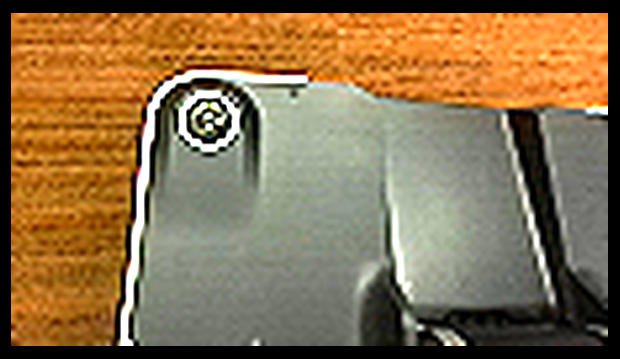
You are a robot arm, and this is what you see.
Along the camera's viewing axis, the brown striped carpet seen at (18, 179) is 65.9 cm out.
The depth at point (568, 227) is 50.0 cm.
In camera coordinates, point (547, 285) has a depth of 50.3 cm.
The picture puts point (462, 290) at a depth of 47.8 cm.
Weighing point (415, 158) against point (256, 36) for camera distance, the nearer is point (415, 158).
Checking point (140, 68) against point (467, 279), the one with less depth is point (467, 279).
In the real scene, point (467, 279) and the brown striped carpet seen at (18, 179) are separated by 58.5 cm, point to point.
